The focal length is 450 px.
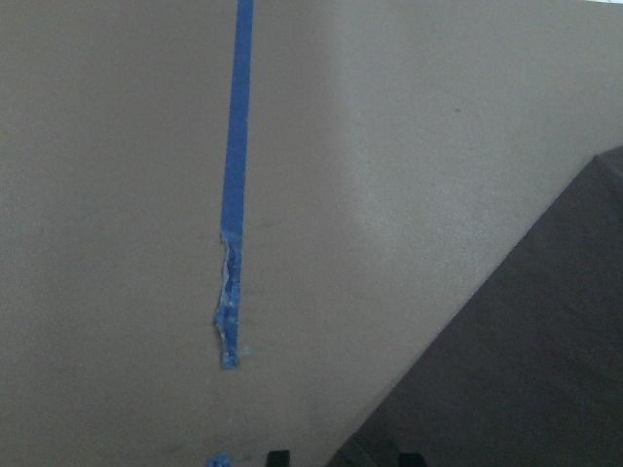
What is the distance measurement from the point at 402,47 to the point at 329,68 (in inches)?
2.04

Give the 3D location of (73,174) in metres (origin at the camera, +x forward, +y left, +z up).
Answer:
(0.211, 0.111, 0.029)

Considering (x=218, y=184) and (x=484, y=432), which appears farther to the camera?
(x=218, y=184)

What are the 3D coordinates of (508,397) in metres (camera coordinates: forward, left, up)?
(0.175, -0.076, -0.062)

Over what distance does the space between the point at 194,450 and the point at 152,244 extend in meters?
0.086

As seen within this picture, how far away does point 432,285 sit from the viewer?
0.646 ft

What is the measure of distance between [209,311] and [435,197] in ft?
0.393

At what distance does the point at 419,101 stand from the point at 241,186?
11.4cm

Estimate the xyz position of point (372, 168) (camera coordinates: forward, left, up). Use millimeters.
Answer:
(227, -30, 34)

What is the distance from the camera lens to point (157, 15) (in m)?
0.275

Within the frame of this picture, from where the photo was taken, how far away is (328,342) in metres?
0.180

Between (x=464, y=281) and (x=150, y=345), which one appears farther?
(x=464, y=281)

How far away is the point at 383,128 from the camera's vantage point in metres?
0.242

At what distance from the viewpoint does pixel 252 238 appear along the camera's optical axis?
20.1cm

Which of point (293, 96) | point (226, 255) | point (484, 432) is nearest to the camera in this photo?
point (484, 432)

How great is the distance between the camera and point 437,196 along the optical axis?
222mm

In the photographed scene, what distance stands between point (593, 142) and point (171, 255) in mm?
231

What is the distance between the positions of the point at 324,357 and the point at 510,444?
0.246 ft

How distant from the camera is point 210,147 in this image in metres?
0.226

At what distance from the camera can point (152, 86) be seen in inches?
9.61

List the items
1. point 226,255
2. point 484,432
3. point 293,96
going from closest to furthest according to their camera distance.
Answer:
point 484,432 → point 226,255 → point 293,96

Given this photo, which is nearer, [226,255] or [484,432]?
[484,432]

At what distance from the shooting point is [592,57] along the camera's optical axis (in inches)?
11.40
